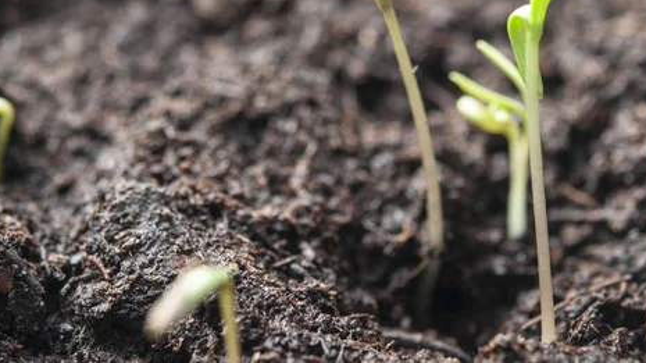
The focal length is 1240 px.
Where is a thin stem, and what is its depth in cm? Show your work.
Pixel: (538, 188)
Edges: (529, 32), (549, 341)
Size in pixels = √((549 - 529)² + (341 - 32)²) = 310 px
True size ≈ 3.3 cm
Distance = focal length · true size / size in pixels = 1240 · 3.3 / 310 = 13.2 cm
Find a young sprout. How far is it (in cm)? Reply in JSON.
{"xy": [532, 92], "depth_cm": 13.1}
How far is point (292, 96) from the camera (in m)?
0.18
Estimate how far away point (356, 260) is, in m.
0.16
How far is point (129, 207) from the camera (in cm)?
14.6
